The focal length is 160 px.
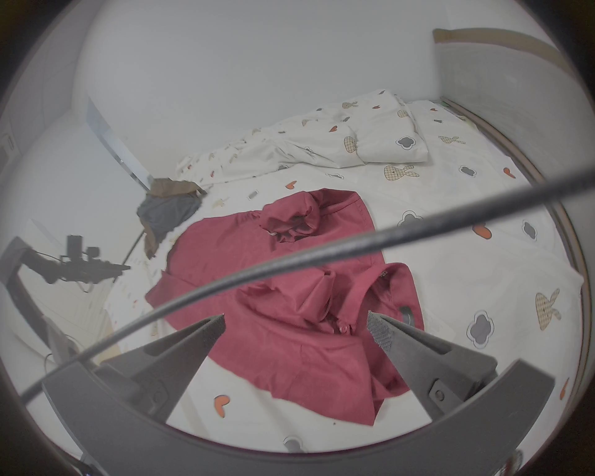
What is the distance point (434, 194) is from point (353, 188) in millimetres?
175

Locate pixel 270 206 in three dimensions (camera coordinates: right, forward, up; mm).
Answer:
(-51, 305, 62)

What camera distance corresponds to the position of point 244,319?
23.6 centimetres

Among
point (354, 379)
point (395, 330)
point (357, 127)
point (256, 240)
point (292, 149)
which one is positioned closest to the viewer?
point (395, 330)

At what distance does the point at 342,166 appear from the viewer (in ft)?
1.345

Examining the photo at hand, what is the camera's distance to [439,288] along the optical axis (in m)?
0.169

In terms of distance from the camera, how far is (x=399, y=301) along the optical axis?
17.1cm

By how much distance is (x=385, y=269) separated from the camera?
0.579 ft

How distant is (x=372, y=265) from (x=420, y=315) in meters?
0.097

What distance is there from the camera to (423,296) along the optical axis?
0.176m

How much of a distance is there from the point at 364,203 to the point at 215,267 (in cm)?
37.2

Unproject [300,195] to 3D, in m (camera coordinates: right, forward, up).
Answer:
(0.005, 0.287, 0.077)

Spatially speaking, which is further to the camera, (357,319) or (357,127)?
(357,127)

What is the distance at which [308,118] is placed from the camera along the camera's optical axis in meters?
0.650

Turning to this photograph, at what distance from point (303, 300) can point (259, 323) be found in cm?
9.3

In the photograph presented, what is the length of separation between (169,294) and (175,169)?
1.336 metres

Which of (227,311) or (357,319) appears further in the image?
(227,311)

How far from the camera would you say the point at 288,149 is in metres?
0.501

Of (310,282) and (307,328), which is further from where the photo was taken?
(307,328)

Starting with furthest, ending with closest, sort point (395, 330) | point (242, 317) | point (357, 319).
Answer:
point (242, 317), point (357, 319), point (395, 330)

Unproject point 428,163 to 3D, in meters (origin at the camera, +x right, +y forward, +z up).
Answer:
(0.326, 0.306, 0.185)

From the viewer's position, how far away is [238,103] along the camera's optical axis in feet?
2.700

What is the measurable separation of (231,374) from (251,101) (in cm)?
124.5
